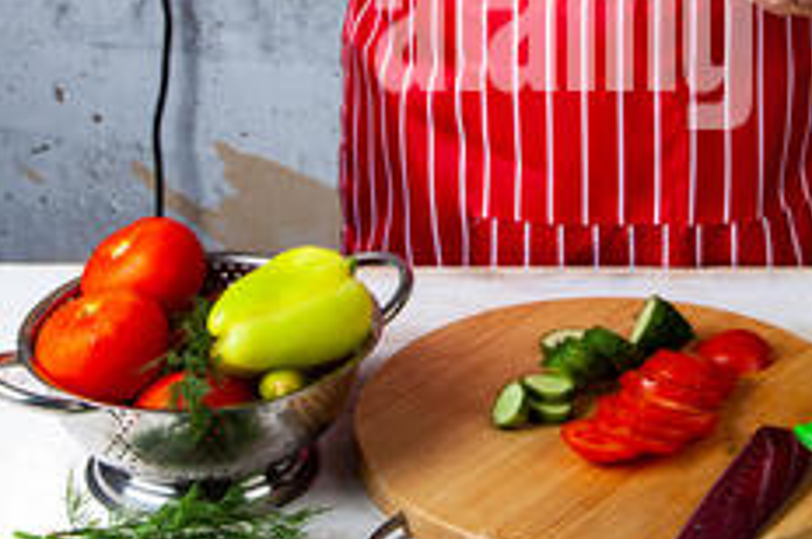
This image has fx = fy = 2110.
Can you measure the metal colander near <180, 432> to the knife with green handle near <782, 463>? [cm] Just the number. 30.8
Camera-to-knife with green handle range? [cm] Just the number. 109.2
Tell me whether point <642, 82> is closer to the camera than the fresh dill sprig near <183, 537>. No.
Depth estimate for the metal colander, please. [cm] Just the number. 105.0
